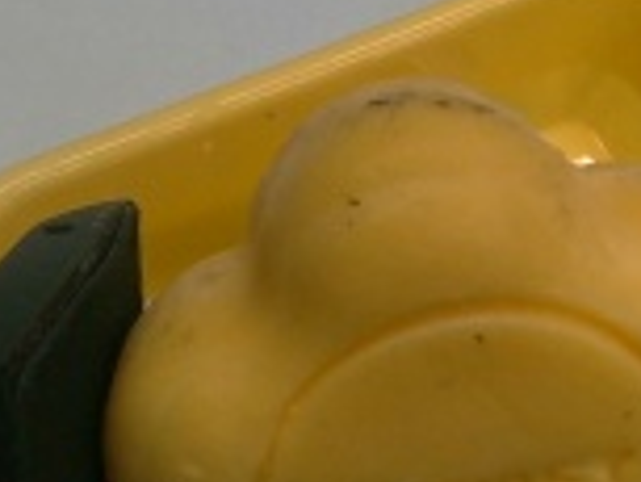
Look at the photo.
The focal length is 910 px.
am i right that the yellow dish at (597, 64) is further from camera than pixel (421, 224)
yep
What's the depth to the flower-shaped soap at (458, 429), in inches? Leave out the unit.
2.6
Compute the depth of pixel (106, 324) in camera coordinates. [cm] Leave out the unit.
8.3
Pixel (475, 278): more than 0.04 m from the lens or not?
yep
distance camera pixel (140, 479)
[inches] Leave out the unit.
2.9
